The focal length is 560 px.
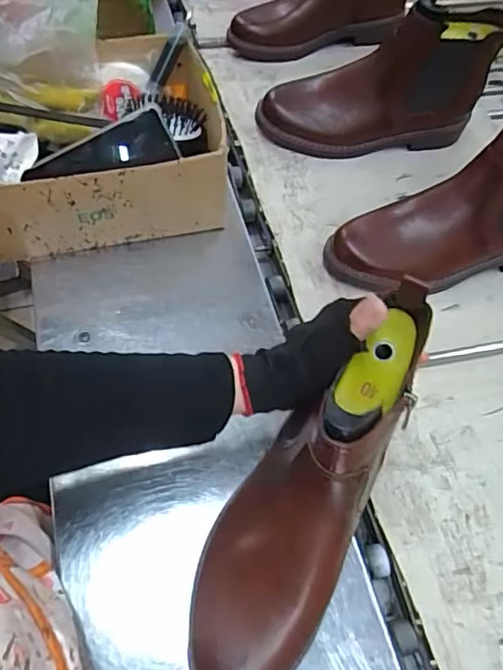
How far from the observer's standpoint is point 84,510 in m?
0.449

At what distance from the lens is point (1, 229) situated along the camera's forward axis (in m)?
0.514

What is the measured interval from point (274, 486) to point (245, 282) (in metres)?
0.244

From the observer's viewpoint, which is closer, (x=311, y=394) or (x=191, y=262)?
(x=311, y=394)

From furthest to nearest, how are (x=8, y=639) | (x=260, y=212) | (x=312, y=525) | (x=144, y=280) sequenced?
(x=260, y=212), (x=144, y=280), (x=312, y=525), (x=8, y=639)

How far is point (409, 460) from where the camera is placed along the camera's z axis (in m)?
0.517

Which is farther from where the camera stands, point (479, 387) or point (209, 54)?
point (209, 54)

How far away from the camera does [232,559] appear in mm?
402

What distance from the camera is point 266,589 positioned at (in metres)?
0.378

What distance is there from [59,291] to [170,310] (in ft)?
0.379

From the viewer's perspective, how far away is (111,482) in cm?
45.8

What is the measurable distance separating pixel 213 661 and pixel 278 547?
0.087m

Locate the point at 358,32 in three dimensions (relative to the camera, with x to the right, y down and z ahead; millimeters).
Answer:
(156, -444, 822)

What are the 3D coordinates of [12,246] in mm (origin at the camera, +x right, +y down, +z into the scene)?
(-236, -87, 539)

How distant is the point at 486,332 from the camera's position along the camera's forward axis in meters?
0.602

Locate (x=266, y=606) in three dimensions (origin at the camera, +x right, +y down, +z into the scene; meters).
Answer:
(0.010, 0.181, 0.373)

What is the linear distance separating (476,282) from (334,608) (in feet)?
1.246

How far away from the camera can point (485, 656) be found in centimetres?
44.2

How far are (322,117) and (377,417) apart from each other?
1.579 feet

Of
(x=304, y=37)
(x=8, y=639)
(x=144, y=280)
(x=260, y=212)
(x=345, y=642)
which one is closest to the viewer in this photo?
(x=8, y=639)

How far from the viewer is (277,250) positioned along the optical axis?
2.097 feet

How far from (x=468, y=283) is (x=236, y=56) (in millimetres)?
478

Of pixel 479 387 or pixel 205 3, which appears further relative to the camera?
pixel 205 3
